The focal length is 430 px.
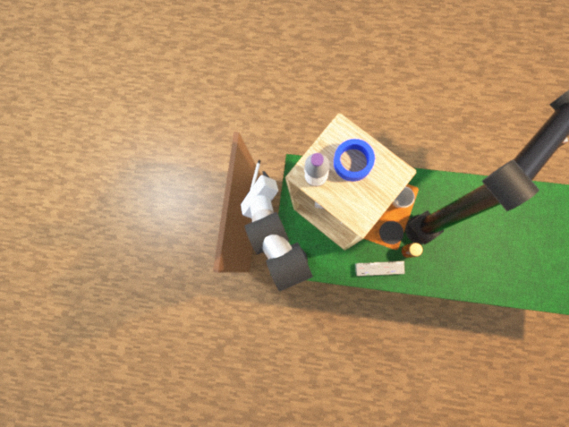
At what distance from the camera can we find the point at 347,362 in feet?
7.474

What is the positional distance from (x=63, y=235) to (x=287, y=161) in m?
1.489

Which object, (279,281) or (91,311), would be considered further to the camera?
(91,311)

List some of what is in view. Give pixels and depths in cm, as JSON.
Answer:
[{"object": "coaster", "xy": [391, 232], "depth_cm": 174.5}, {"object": "can", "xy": [411, 250], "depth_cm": 160.3}, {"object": "bottle", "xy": [316, 169], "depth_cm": 102.6}]

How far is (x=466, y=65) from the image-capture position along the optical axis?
96.88 inches

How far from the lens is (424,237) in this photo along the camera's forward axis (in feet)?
5.312

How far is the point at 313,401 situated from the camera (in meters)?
2.262

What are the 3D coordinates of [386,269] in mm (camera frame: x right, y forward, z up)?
(406, 1692, -223)

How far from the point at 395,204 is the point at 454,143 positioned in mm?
949

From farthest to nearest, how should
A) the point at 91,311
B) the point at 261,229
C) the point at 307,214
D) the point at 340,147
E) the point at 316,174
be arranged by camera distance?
the point at 91,311
the point at 307,214
the point at 261,229
the point at 340,147
the point at 316,174

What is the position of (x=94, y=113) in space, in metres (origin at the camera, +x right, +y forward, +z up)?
(-1.139, 2.561, 0.601)

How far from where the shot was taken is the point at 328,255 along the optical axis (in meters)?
1.752

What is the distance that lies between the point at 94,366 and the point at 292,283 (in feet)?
5.629

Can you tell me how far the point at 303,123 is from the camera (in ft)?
8.114

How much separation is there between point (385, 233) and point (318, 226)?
0.275 metres

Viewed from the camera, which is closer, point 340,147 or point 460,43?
point 340,147

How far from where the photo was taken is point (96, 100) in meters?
2.571

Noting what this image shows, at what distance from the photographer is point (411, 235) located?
5.603 feet
